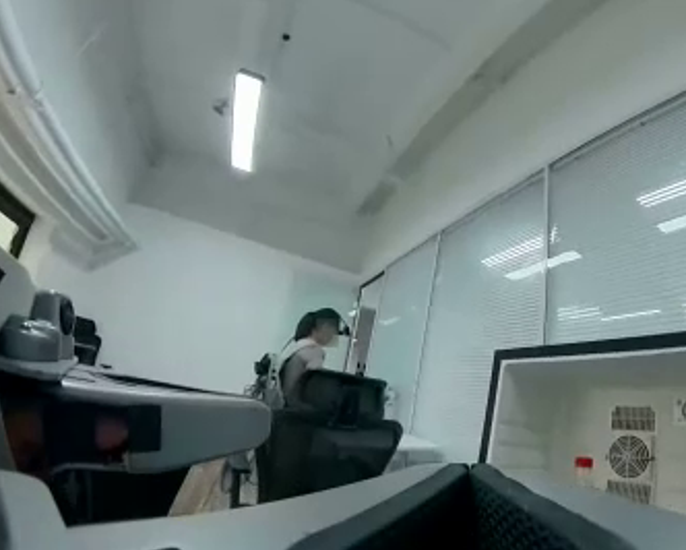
Locate a red cap and estimate the distance from the camera (m). (581,464), 0.35 meters
Need to know how much deeper the surface at (288,323) is than the surface at (643,129). Report lengths in m. 3.22 meters
Relative to the surface at (455,323), how far back does the surface at (317,154) sit, in m? 1.76 meters
